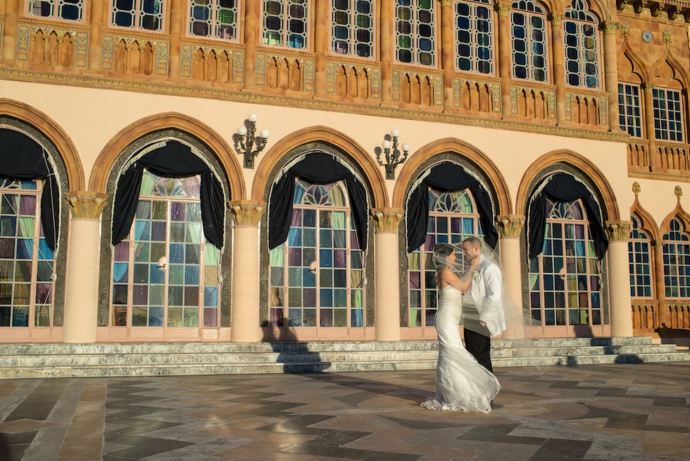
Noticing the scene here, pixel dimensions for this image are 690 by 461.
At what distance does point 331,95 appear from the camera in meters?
15.5

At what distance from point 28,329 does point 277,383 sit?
616 cm

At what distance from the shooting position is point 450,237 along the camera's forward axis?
16.5 m

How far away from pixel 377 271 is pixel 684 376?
6.66 metres

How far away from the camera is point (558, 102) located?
56.8ft

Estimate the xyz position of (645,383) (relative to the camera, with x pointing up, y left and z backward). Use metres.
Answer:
(-2.24, -4.41, -9.94)

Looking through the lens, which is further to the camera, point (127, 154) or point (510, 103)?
point (510, 103)

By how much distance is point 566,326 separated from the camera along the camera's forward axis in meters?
17.1

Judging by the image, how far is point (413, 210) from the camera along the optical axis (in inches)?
627

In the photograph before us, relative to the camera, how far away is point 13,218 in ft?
44.9

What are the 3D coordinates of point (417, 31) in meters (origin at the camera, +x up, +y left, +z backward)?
(4.82, -1.75, -16.50)

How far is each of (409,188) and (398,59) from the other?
10.2 ft

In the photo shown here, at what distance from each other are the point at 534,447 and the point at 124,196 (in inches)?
429

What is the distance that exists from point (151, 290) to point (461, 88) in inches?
342

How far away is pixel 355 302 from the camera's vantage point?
1549 centimetres

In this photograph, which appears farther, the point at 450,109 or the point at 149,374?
the point at 450,109

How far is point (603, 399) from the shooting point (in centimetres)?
812

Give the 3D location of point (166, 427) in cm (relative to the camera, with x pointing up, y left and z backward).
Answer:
(-180, 163, -622)

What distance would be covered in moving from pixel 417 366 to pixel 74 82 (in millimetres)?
8932

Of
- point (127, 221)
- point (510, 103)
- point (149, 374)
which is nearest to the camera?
point (149, 374)

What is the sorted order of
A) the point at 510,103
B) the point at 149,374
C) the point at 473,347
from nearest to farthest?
the point at 473,347
the point at 149,374
the point at 510,103

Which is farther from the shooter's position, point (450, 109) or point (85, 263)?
point (450, 109)

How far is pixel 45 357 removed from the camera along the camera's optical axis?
11.5m
